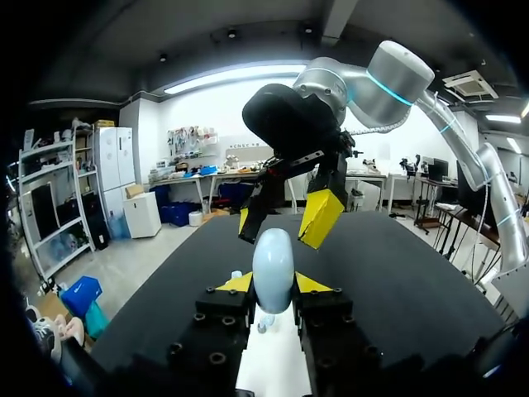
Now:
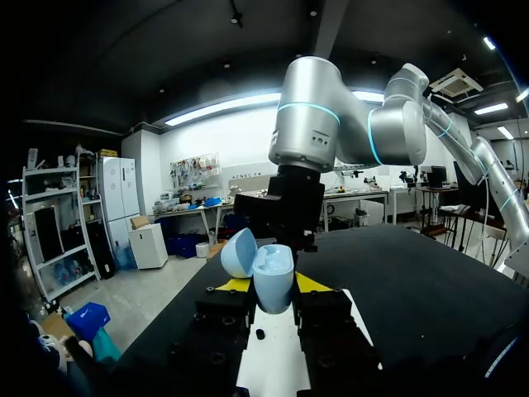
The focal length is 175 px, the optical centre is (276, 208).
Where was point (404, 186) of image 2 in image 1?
[403, 173]
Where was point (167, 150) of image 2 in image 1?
[165, 118]
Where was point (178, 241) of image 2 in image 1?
[171, 209]
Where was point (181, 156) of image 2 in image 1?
[179, 124]
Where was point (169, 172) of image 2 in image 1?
[166, 140]
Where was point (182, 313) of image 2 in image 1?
[156, 290]
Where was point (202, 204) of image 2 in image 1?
[198, 173]
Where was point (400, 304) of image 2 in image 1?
[368, 311]
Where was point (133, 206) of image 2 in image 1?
[129, 175]
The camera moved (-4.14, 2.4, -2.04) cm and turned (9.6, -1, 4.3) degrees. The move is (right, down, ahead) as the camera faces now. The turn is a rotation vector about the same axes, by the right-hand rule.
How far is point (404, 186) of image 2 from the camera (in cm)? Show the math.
In image 1: (403, 173)
Lens distortion: too large to triangulate
Depth ≈ 243.0 cm
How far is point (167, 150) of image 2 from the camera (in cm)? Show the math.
In image 1: (165, 118)
Lens distortion: too large to triangulate
Depth ≈ 313.5 cm
